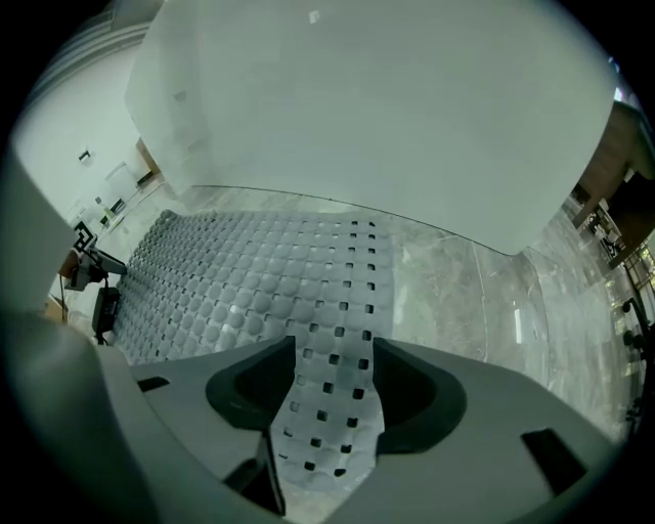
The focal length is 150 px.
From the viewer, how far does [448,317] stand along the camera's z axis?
15.3cm

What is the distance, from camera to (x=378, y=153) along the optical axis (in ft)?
0.627

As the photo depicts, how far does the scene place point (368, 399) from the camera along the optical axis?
0.115m

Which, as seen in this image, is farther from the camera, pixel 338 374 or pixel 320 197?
pixel 320 197

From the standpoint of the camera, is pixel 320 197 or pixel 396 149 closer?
pixel 396 149

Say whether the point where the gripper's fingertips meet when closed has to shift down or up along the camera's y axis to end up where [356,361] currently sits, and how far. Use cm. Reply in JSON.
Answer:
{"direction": "down", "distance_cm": 4.5}

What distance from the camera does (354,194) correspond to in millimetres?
264

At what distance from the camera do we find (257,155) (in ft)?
0.894

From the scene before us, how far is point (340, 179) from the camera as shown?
251 mm

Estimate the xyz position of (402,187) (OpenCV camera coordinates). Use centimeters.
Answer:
(11.2, -11.9, 21.5)

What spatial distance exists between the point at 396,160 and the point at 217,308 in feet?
1.071

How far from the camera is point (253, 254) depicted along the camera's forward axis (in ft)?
0.753

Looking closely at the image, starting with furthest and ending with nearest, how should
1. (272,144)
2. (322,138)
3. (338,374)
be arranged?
(272,144)
(322,138)
(338,374)

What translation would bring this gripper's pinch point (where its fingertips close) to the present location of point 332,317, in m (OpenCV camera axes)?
(0.008, 0.007, 0.059)

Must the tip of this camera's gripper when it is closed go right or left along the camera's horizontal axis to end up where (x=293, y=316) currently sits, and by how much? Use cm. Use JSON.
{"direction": "left", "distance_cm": 3.7}

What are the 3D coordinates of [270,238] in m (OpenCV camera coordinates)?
(-0.100, -0.041, 0.245)

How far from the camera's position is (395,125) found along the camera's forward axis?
0.496ft

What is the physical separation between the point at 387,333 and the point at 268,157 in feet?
1.203

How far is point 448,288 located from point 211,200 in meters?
0.584

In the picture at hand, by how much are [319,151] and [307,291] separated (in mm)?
224

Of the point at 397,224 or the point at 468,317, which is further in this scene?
the point at 397,224

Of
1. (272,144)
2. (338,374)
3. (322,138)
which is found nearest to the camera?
(338,374)

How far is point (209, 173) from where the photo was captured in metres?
0.380

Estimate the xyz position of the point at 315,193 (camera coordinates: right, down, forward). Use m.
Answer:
(-0.031, -0.142, 0.296)

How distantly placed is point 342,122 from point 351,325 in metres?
0.269

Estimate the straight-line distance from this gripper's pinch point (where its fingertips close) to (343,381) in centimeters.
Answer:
6.6

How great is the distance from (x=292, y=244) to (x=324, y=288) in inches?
3.65
